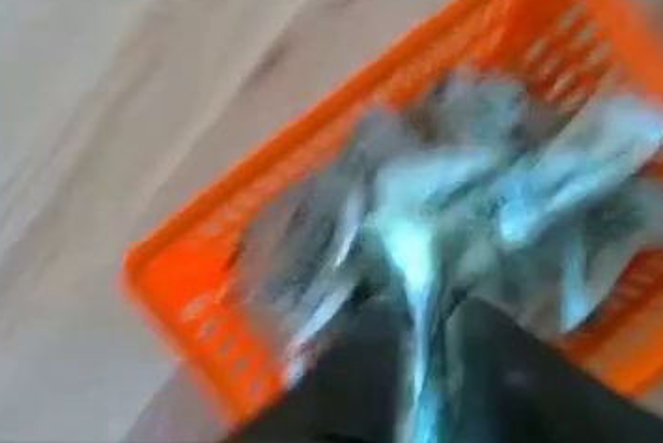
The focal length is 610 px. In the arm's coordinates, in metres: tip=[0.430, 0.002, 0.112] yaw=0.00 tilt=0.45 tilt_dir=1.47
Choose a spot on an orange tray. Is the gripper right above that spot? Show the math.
Orange tray: at (546, 25)
Where the gripper would land: (398, 307)
Gap right in the image ≈ 0.044 m
Gap up in the image ≈ 0.088 m
Image right, in the arm's axes = (cos(yaw), sin(yaw)) = (cos(0.00), sin(0.00)) = (1.000, 0.000)
Image up, in the arm's axes = (-sin(yaw), cos(yaw)) = (0.000, 1.000)
Move = gap right × image right + gap up × image up = 0.044 × (1.000, 0.000) + 0.088 × (0.000, 1.000) = (0.044, 0.088) m
Target = tip + move = (0.430, 0.002) + (0.044, 0.088) = (0.474, 0.090) m
Distance to move = √(0.044² + 0.088²) = 0.098 m
Lined up (within 0.02 m)? 0.098 ≥ 0.02, so no
